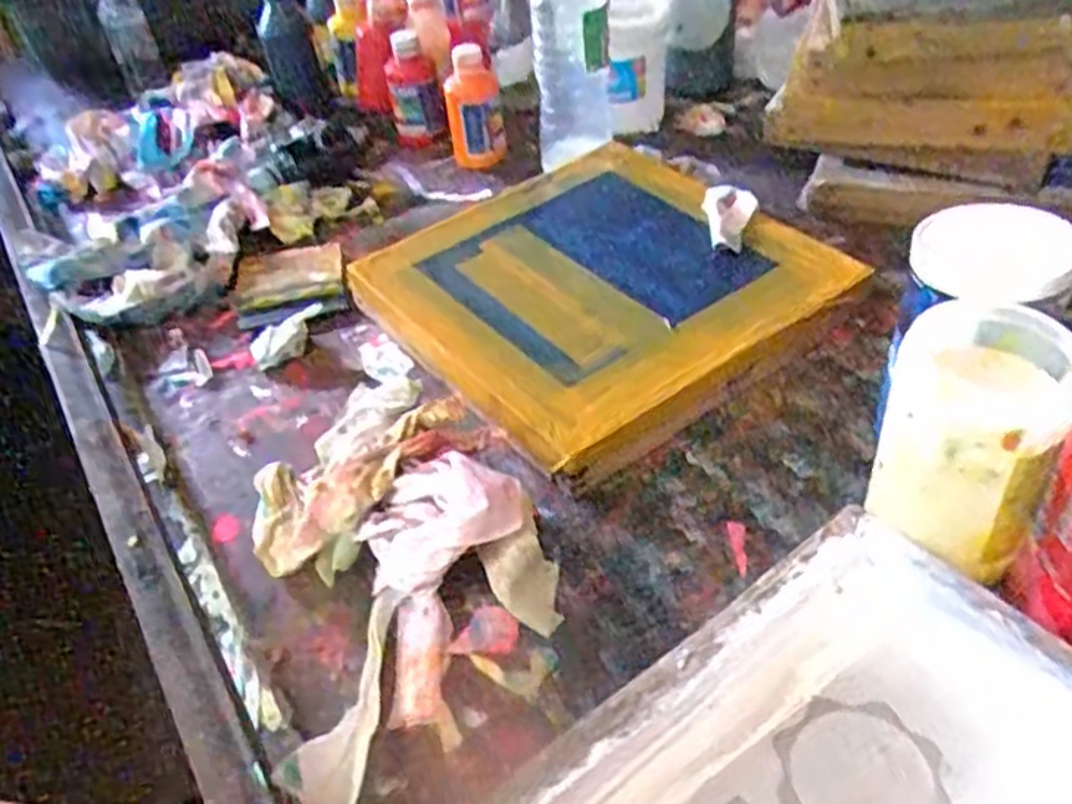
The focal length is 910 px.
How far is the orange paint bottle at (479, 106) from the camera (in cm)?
104.9
